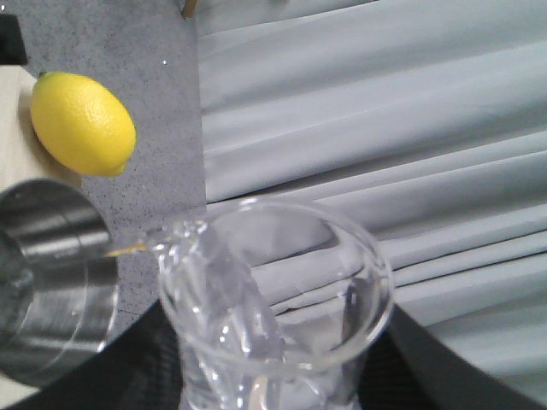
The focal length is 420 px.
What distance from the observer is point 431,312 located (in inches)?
21.91

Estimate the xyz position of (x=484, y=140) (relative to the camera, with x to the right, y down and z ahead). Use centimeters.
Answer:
(31.8, -8.5, 64.7)

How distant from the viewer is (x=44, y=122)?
30.3cm

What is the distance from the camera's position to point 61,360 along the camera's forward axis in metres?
0.106

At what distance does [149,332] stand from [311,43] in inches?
29.55

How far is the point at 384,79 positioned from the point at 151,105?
0.416 metres

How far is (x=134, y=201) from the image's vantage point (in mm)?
482

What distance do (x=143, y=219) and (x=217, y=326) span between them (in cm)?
41.5

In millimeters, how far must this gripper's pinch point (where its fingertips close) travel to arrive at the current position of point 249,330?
18

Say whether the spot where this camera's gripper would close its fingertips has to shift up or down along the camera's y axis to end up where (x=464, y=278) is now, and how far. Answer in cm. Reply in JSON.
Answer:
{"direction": "down", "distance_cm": 7.6}

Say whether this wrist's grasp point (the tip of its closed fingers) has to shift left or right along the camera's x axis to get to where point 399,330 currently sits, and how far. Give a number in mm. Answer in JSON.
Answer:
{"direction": "right", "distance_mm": 24}

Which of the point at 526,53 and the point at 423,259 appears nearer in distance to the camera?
the point at 423,259

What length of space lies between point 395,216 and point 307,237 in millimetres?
555

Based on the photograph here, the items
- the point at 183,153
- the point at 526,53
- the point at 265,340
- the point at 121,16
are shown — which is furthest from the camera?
the point at 526,53

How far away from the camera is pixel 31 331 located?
0.110 meters

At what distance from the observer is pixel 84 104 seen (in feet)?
0.996

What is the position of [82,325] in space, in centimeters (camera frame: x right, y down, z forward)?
(-5.2, 3.5, 11.4)

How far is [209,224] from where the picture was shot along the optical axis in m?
0.088

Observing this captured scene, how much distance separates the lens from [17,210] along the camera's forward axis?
10.3cm

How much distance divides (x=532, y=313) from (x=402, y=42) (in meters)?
0.477

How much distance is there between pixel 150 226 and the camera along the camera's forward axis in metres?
0.505

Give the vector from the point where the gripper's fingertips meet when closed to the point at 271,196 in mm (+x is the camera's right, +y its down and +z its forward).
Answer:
(-10, -30, 580)

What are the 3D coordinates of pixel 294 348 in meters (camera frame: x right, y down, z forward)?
(0.005, 0.040, 0.111)

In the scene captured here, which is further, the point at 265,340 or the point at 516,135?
the point at 516,135

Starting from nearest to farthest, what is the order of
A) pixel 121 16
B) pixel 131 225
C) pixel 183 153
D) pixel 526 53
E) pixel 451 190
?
pixel 131 225, pixel 121 16, pixel 451 190, pixel 183 153, pixel 526 53

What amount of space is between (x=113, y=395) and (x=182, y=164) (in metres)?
0.594

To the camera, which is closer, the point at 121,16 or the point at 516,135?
the point at 121,16
